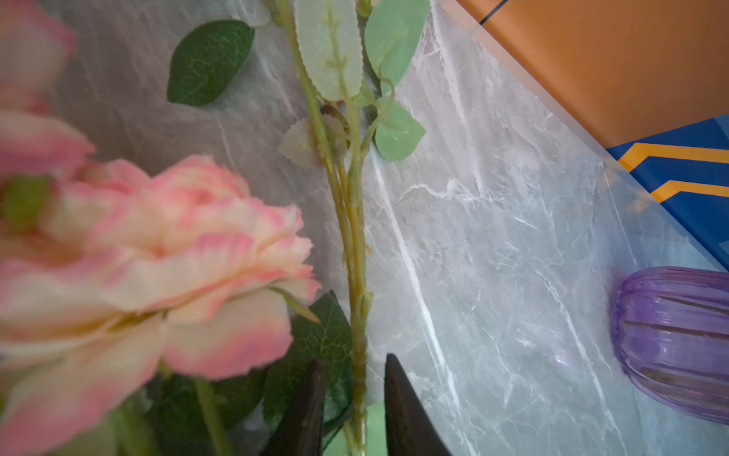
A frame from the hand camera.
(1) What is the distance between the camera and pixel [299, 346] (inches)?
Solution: It's roughly 4.0 in from the lens.
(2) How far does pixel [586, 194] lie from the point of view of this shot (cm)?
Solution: I'd estimate 22.0 cm.
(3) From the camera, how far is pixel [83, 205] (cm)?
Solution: Around 4.8 cm.
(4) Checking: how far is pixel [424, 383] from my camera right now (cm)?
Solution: 13.5 cm from the camera.
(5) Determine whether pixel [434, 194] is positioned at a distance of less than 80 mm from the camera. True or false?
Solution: false
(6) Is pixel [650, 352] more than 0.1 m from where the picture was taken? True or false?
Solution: true
